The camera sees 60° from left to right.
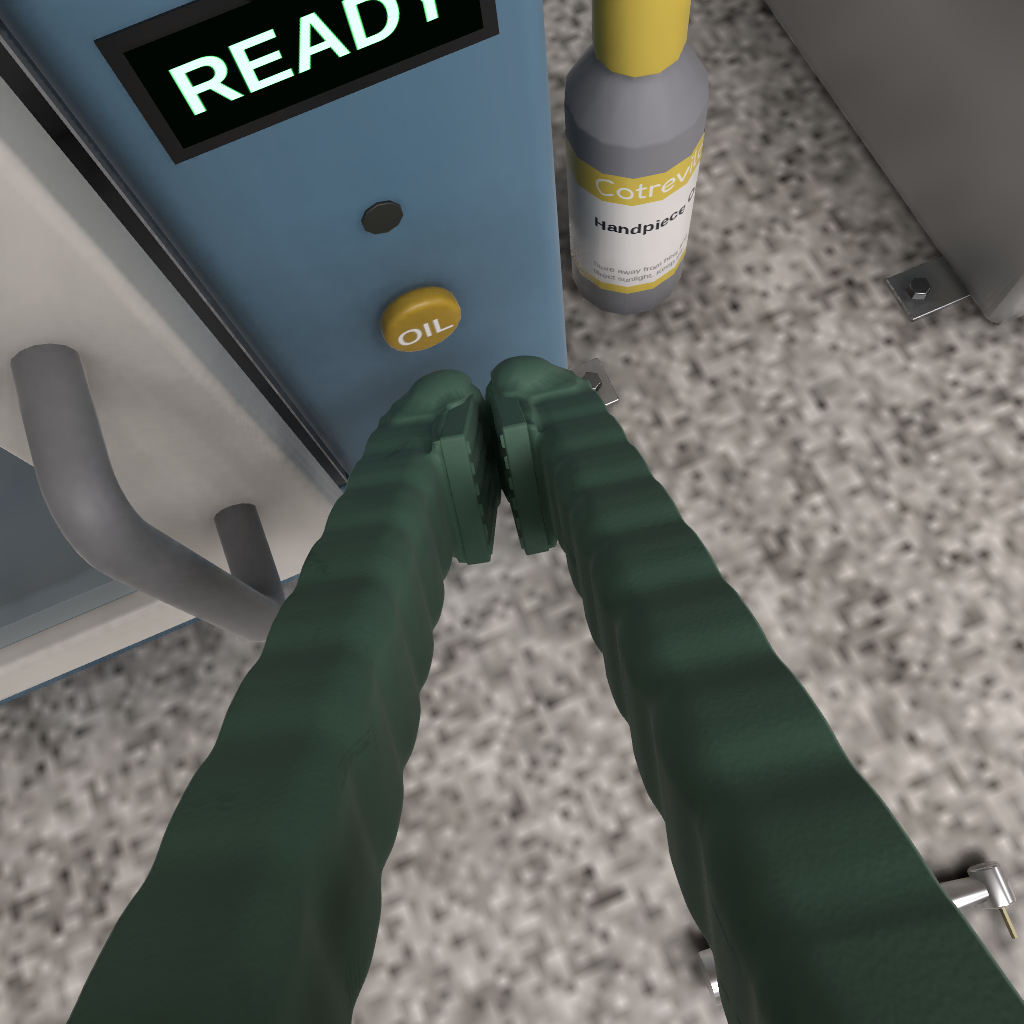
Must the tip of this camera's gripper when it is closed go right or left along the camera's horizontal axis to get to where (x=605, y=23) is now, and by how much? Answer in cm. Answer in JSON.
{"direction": "right", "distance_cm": 3.4}

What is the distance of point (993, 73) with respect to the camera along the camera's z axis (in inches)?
12.96

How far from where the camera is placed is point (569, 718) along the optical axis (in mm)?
358

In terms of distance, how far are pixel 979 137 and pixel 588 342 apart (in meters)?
0.176

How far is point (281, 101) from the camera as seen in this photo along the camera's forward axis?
0.162 metres

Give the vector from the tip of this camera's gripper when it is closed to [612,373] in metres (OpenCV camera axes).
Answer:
(0.051, -0.045, 0.171)

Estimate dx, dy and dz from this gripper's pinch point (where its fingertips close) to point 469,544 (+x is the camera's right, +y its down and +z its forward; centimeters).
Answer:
(-0.5, 2.5, -2.8)

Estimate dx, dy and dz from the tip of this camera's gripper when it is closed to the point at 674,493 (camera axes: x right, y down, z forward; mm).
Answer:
(75, 10, 150)

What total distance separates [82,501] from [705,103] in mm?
255

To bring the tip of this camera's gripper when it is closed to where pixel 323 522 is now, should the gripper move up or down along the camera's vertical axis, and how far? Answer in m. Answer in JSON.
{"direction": "down", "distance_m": 0.021}

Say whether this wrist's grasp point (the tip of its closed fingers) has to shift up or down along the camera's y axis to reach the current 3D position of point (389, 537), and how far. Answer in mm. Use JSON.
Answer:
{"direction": "down", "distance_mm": 22}

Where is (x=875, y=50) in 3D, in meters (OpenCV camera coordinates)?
(0.160, -0.203, 0.389)

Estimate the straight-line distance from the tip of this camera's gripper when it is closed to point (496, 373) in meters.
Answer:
0.021

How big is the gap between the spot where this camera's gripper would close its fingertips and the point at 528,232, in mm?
55

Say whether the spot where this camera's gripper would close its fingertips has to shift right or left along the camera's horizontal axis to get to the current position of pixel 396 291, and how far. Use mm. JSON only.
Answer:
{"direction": "left", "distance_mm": 25}

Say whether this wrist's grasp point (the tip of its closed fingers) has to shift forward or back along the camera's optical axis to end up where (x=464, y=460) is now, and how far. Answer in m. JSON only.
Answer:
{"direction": "back", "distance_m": 0.037}

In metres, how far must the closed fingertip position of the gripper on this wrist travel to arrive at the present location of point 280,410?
0.132

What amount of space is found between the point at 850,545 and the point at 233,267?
275 mm

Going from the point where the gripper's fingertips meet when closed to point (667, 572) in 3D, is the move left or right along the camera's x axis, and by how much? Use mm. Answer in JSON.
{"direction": "right", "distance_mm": 28}

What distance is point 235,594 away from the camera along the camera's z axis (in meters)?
0.198
